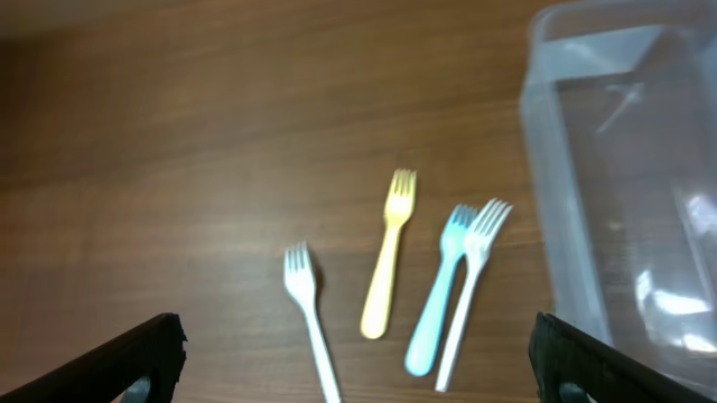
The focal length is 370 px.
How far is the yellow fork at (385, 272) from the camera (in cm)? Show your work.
True span ≈ 16.6 cm
Endpoints: (372, 338), (407, 169)
Span in the image = √((407 − 372)² + (338 − 169)²) = 173 px
Distance from the camera = focal length × true span / span in the image = 370 × 16.6 / 173 = 35.5 cm
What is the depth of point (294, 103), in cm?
43.2
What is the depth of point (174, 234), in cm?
40.9
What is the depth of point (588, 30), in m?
0.302
